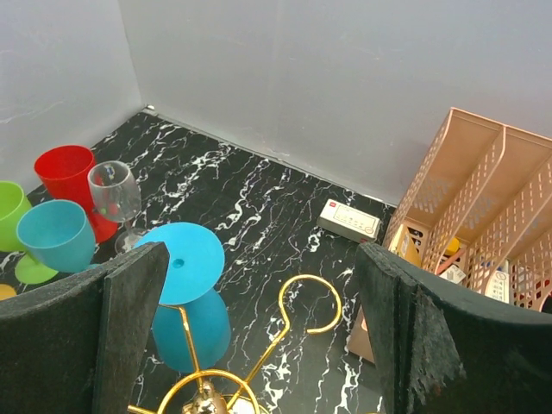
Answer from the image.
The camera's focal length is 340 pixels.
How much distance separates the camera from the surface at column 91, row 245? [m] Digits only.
0.481
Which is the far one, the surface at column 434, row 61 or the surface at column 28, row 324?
surface at column 434, row 61
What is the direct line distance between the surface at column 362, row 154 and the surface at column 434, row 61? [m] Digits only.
0.230
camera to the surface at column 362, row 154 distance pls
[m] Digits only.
0.739
